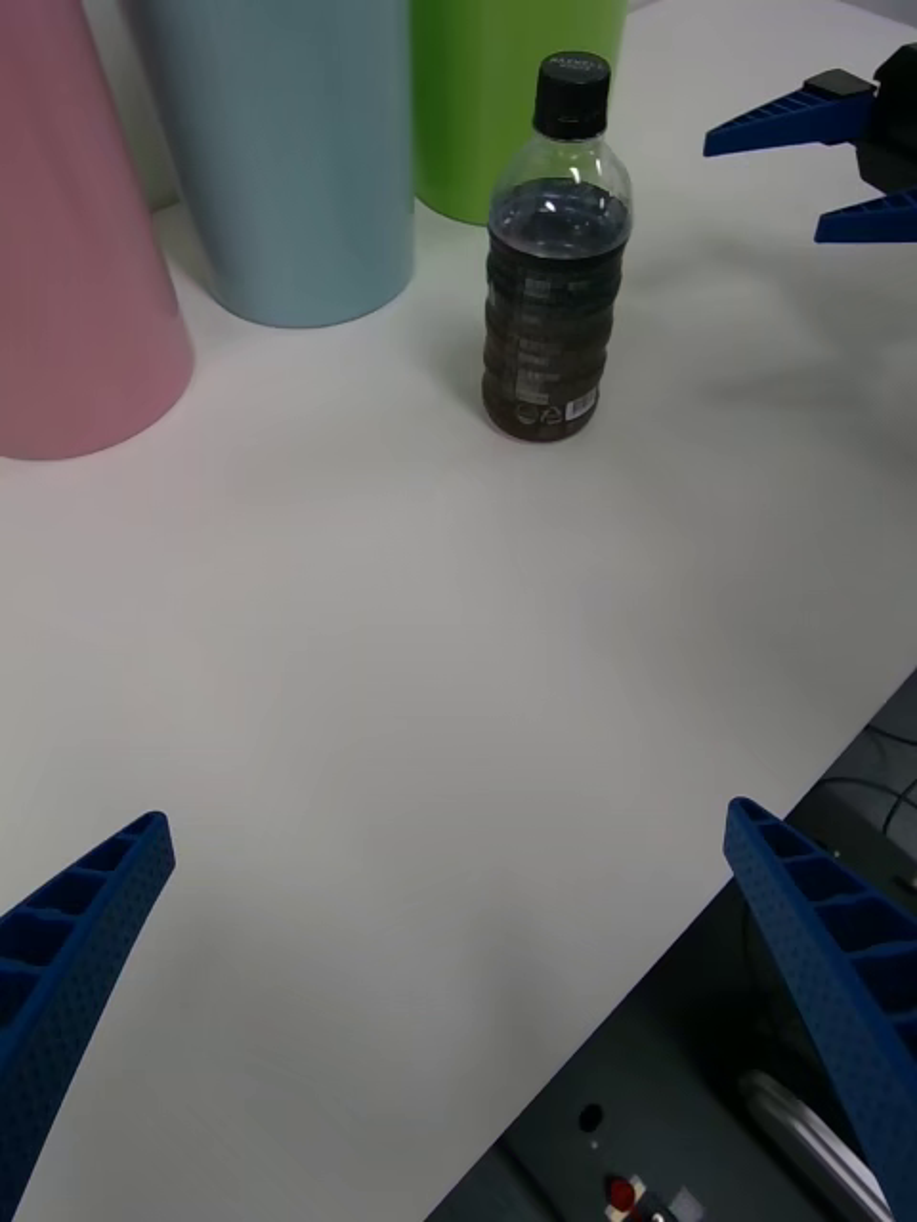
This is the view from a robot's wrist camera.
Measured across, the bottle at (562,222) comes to six centimetres.
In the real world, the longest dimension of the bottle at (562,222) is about eighteen centimetres.
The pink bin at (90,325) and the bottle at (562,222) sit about twenty-four centimetres from each other.
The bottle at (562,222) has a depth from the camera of thirty-three centimetres.
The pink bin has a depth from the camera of thirty-eight centimetres.
